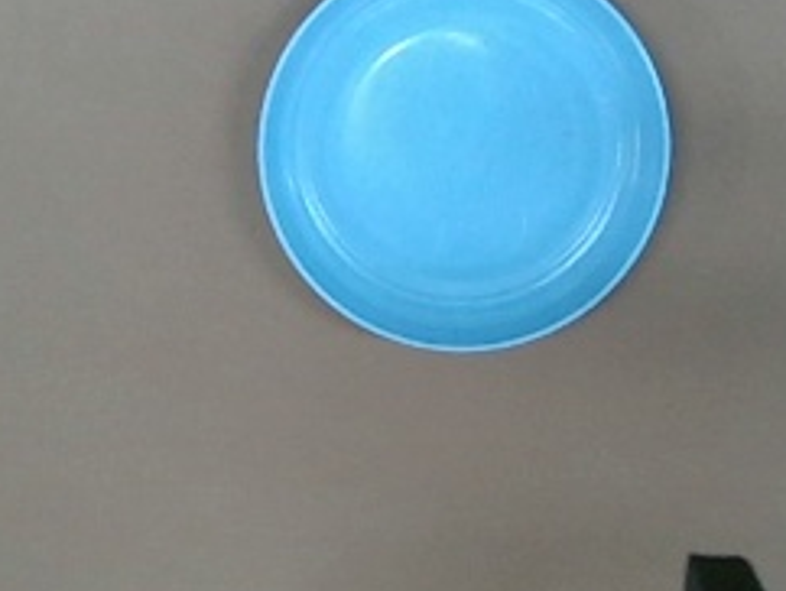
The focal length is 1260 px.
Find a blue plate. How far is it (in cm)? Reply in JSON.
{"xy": [462, 138], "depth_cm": 63.1}
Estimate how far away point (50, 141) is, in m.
0.636
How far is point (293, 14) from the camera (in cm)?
62.6
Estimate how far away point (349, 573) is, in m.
0.673
